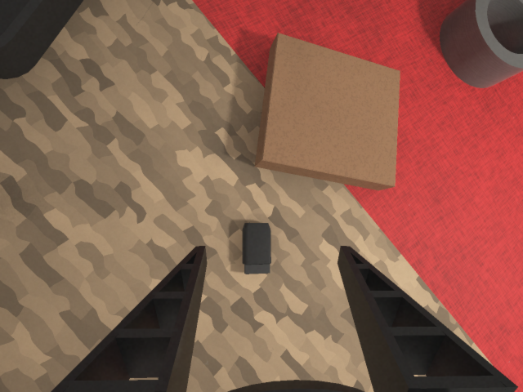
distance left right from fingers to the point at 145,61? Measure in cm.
10.7 to the left
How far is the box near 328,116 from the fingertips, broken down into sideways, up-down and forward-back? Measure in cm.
6.2 to the right, 2.3 up, 17.0 forward
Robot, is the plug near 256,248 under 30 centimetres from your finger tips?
Yes.
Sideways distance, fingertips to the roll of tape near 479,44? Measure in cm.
24.6 to the right
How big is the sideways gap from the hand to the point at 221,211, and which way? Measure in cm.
4.0 to the left
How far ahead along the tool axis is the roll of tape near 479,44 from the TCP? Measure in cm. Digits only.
25.9
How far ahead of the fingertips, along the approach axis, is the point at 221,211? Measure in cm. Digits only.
11.6
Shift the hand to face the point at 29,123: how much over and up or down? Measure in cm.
19.0 to the left, 3.0 up
